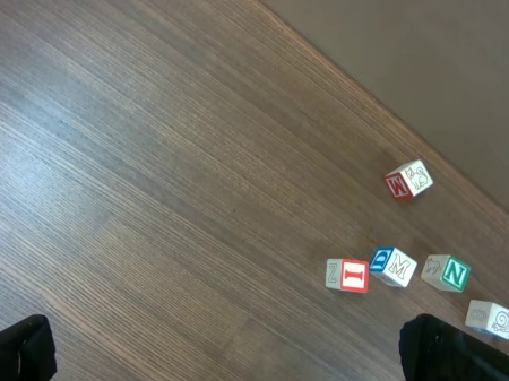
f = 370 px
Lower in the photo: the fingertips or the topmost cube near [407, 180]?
the fingertips
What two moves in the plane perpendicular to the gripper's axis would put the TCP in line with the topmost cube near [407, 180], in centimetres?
18.1 right, then 7.5 down
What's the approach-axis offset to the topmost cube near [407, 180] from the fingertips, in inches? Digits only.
11.3
